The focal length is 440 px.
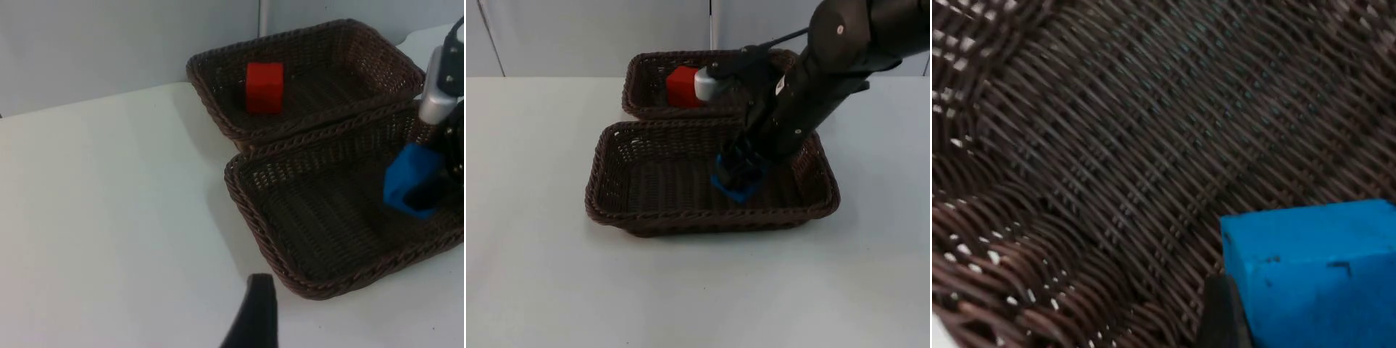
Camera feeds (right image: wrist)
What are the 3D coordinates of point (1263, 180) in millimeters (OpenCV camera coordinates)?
(39, -2, 172)

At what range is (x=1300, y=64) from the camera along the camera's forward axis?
17.8cm

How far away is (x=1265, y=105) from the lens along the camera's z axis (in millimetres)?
176

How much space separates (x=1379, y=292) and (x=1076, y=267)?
10.0 centimetres

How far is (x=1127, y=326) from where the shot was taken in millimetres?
153

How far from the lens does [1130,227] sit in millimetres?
171

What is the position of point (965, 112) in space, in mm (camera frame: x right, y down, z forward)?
(-78, -30, 177)

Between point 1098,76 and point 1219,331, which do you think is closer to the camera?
point 1219,331

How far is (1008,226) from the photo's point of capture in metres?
0.154

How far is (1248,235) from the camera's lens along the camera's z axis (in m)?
0.107

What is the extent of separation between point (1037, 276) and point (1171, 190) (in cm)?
5.9

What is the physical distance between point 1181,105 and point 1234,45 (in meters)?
0.033

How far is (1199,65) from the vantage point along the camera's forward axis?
179 millimetres

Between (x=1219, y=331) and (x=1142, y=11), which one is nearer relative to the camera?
(x=1219, y=331)

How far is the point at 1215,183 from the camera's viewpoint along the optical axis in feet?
0.565

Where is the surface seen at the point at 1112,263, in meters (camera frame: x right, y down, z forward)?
(-0.019, 0.030, 0.169)

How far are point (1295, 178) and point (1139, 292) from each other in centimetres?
7.4

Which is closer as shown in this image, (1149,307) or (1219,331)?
(1219,331)

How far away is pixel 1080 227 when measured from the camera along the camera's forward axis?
6.75 inches

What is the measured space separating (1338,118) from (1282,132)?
0.022 meters

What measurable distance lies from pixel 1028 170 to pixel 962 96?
0.132 ft
